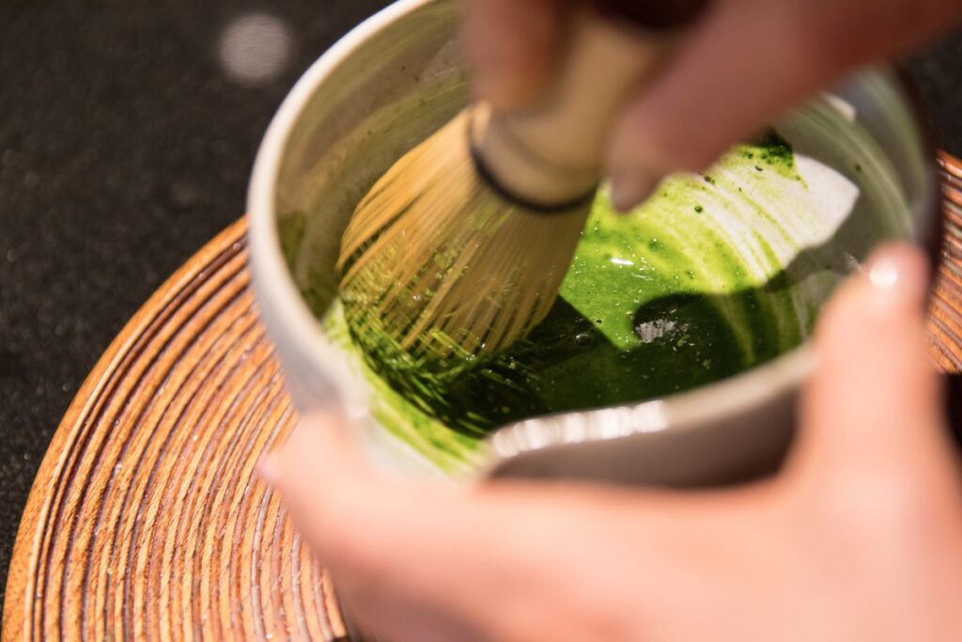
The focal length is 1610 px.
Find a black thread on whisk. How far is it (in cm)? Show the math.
Location: (516, 196)
Edge pixels: (472, 160), (586, 206)
Apparent size = sqrt((586 - 472)**2 + (206 - 160)**2) = 123 px
Physical size ~ 2.6 cm
Distance from the camera = focal length * physical size / apparent size = 1610 * 2.6 / 123 = 34.0 cm
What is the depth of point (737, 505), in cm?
26.2
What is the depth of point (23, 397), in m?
0.469
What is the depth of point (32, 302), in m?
0.494
